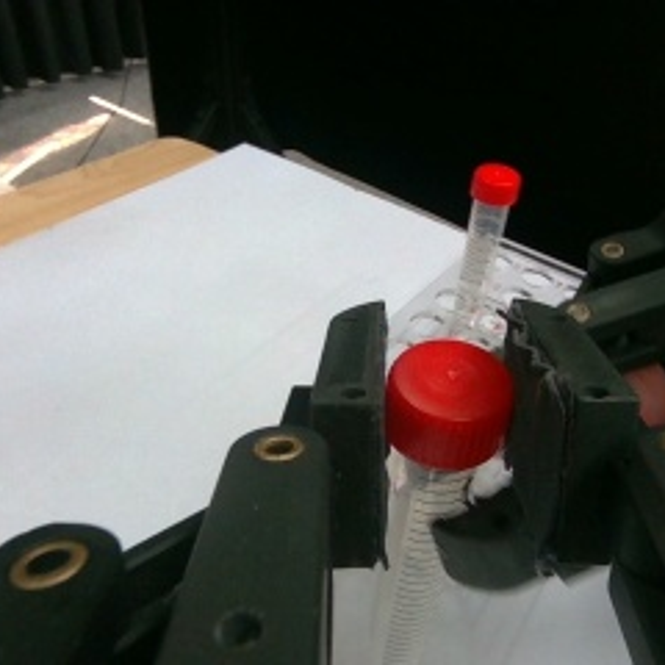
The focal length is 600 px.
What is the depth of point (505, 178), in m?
0.270
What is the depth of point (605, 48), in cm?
85.8
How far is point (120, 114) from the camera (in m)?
1.997
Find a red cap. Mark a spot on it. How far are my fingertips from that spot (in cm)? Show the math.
Where the fingertips would meet: pixel (442, 373), depth ≈ 11.4 cm
Red cap: pixel (450, 383), depth ≈ 10.9 cm
Forward = object depth − fingertip depth = 10.9 − 11.4 = -0.5 cm
Right of the fingertips ≈ 0.1 cm
Down from the fingertips ≈ 0.2 cm
Straight-line distance = √(forward² + right² + down²) = √((-0.5)² + 0.1² + 0.2²) = 0.5 cm
